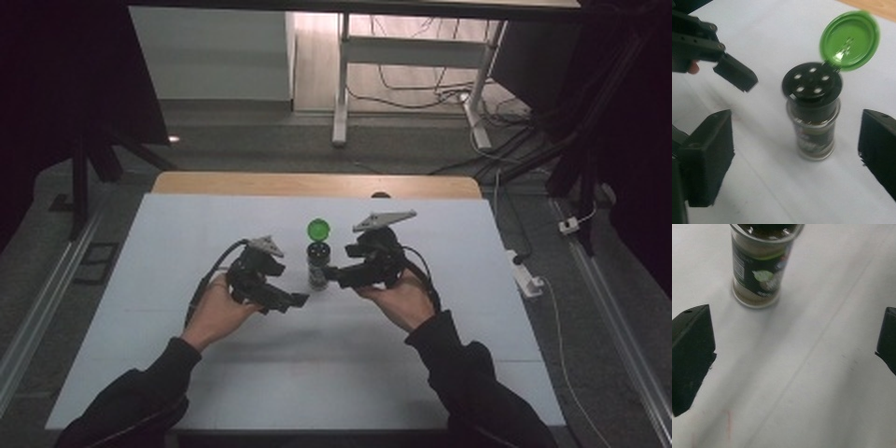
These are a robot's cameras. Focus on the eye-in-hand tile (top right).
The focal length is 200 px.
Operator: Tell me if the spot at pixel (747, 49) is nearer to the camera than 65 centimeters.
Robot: yes
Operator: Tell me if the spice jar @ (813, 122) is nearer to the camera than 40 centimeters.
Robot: yes
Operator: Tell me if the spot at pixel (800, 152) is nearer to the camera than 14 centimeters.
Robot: no
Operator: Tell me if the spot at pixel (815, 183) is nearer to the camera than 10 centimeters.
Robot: no
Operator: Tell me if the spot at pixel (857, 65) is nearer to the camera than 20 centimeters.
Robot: yes
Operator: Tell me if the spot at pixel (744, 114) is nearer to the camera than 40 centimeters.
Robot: yes
